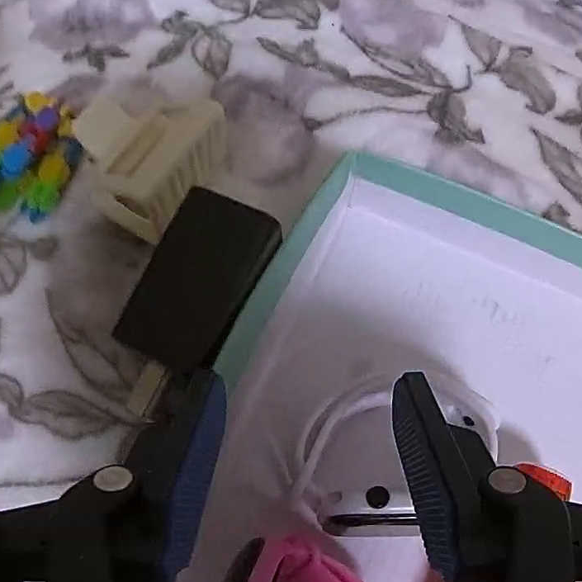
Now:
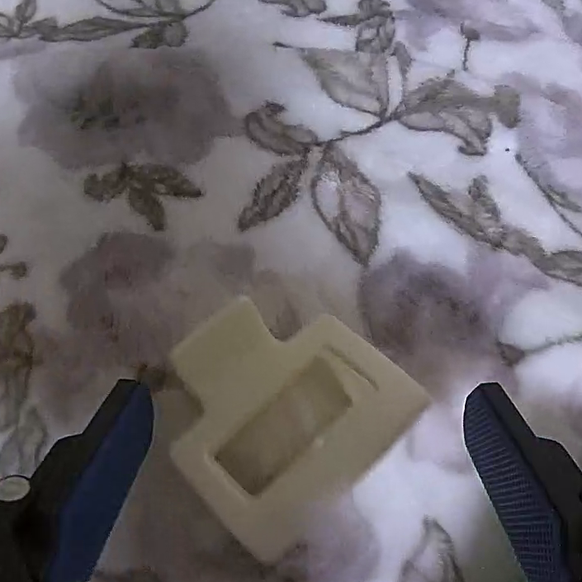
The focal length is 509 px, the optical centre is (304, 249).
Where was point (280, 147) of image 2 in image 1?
[180, 31]
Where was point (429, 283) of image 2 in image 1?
[257, 87]
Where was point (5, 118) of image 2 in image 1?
[21, 30]
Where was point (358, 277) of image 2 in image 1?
[212, 85]
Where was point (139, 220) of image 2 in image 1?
[92, 69]
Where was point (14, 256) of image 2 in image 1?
[16, 91]
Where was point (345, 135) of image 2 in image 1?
[221, 23]
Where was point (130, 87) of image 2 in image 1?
[96, 8]
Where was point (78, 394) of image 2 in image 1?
hidden
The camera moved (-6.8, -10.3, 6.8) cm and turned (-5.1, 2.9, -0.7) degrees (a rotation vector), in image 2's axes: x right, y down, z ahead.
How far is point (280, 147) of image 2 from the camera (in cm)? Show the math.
Match in image 1: (180, 31)
Lens distortion: too large to triangulate
Depth ≈ 16.1 cm
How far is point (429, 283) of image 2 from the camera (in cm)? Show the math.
Match in image 1: (257, 87)
Lens distortion: too large to triangulate
Depth ≈ 14.6 cm
